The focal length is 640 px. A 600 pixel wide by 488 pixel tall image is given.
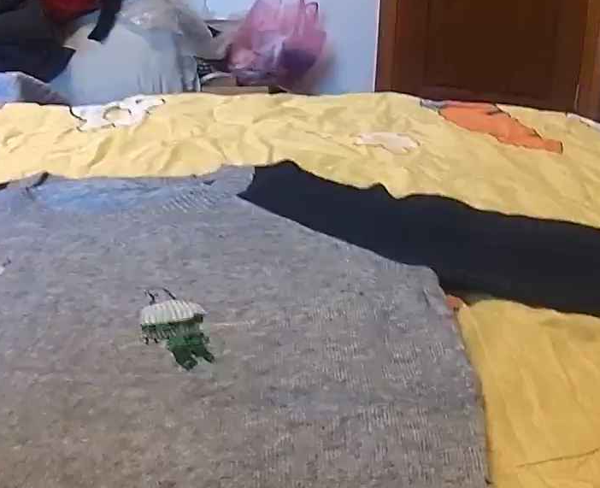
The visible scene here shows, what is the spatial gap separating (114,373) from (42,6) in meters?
1.632

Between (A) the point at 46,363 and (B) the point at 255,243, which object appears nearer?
(A) the point at 46,363

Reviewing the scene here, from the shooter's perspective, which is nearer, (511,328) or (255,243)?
(511,328)

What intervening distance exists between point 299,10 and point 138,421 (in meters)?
1.941

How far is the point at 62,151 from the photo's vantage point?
0.573 meters

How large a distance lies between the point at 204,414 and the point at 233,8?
87.83 inches

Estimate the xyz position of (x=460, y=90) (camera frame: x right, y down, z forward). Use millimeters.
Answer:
(627, -617, 2413)

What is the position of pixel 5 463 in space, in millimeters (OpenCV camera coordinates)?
(-120, 87, 229)

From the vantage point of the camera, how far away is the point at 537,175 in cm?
54.2

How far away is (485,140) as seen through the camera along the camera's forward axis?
621mm

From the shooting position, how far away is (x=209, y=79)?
1.996 m

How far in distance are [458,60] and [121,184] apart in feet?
7.028

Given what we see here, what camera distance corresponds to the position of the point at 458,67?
237.3cm

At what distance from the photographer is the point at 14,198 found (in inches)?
18.49

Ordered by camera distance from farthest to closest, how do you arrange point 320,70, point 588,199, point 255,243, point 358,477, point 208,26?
point 320,70 → point 208,26 → point 588,199 → point 255,243 → point 358,477

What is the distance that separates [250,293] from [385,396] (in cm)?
11.0

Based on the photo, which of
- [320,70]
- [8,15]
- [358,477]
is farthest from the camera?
[320,70]

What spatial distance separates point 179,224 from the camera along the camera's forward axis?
42.8 cm

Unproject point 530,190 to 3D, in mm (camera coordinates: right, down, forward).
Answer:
(192, -50, 509)

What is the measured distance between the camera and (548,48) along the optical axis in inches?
92.57

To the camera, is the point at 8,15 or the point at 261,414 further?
the point at 8,15

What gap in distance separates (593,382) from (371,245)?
0.534 feet

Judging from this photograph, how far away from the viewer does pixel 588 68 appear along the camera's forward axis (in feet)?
7.696
